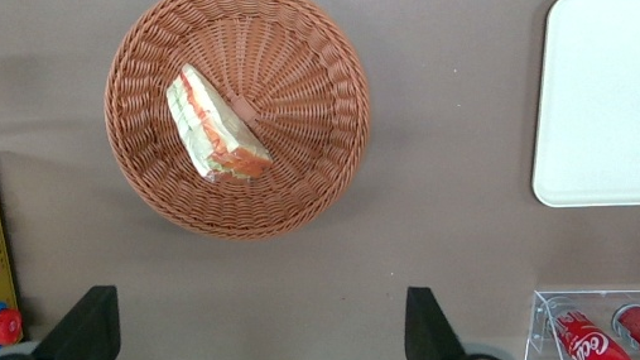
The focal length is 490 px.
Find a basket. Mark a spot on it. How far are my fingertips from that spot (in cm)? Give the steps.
Where the fingertips would meet: pixel (266, 295), depth ~ 16.3 cm
Basket: pixel (269, 49), depth ~ 56.8 cm
Ahead = object depth - fingertip depth = 56.8 - 16.3 = 40.5 cm
Right of the fingertips ~ -2.6 cm
Down from the fingertips ~ -15.4 cm
Distance = sqrt(ahead**2 + right**2 + down**2) = sqrt(40.5**2 + (-2.6)**2 + (-15.4)**2) = 43.4 cm
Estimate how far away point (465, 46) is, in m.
0.584
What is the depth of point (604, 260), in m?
0.650
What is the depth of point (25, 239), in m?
0.629
